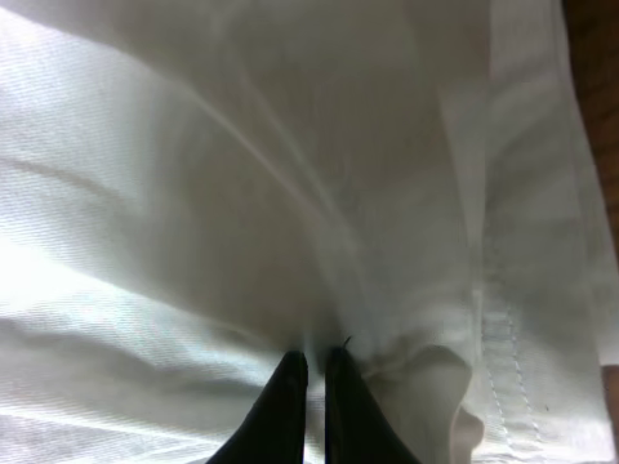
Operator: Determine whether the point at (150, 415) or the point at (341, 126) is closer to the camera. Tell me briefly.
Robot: the point at (341, 126)
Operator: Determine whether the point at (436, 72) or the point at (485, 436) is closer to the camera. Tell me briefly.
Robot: the point at (436, 72)
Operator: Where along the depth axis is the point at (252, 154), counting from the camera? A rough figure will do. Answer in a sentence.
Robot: It's 80 millimeters away.
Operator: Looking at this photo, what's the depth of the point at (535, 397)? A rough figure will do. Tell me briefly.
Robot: Somewhere near 91 millimeters.
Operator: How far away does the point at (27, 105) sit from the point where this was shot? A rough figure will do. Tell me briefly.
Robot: About 82 millimeters.
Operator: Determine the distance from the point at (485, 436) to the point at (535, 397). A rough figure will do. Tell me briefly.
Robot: approx 16 millimeters
